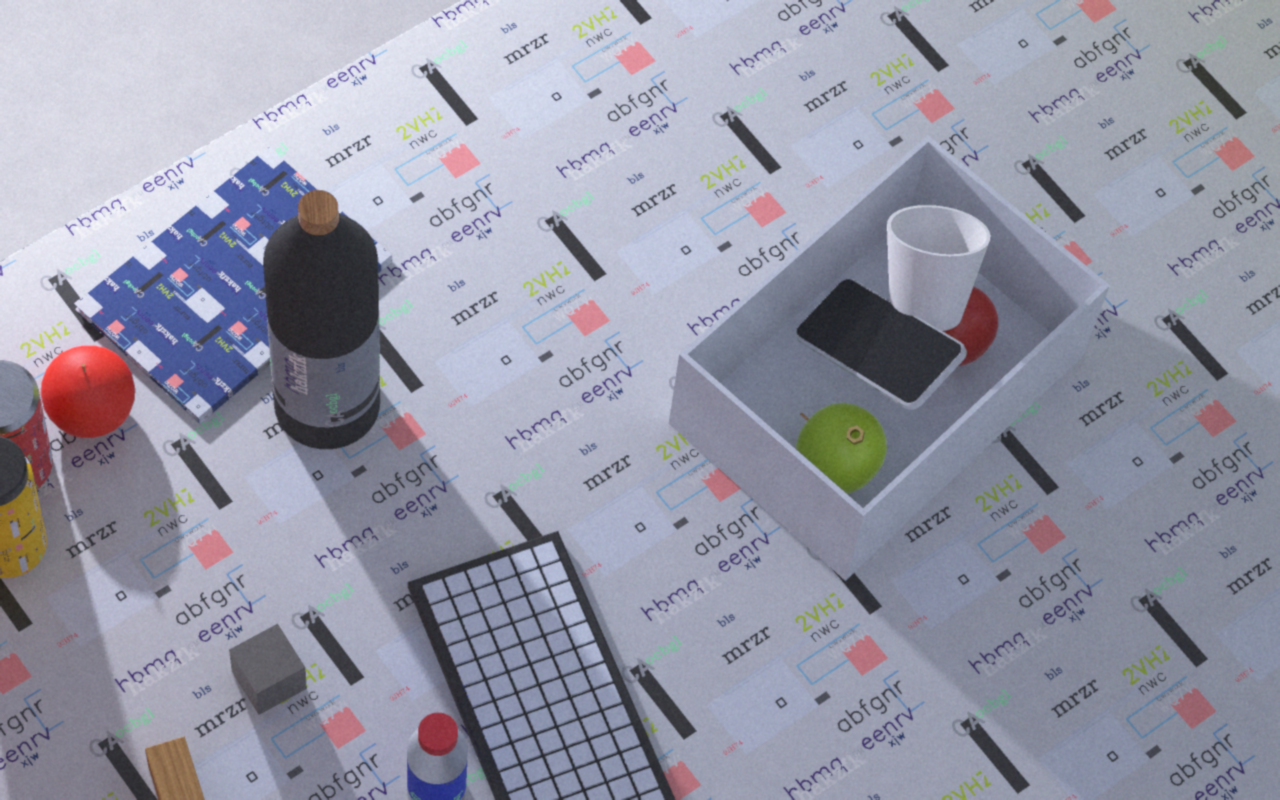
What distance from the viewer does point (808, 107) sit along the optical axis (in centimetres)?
288.4

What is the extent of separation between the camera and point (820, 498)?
8.540ft

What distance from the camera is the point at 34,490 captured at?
2547 mm

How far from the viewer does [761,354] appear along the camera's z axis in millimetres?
2761

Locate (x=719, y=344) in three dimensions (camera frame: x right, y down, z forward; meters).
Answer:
(0.065, -0.045, 2.671)

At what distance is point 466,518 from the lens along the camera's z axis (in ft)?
8.779

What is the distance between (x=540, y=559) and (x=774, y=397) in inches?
9.94

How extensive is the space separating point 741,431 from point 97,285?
1.835ft

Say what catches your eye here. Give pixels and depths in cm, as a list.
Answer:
- bottle (437, 760): 246.6 cm
- phone (880, 343): 266.5 cm

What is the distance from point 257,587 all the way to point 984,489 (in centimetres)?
60.2

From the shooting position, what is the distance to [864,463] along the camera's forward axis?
8.697 feet

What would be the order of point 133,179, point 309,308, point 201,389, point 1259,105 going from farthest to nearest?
point 133,179 > point 1259,105 > point 201,389 > point 309,308

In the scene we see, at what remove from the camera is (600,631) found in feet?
8.600

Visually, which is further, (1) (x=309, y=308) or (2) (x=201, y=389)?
(2) (x=201, y=389)

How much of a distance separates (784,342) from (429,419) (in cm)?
30.7

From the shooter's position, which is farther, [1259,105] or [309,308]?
[1259,105]

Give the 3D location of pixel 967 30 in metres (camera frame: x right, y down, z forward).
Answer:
(0.292, -0.330, 2.933)

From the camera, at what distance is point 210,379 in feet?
8.887
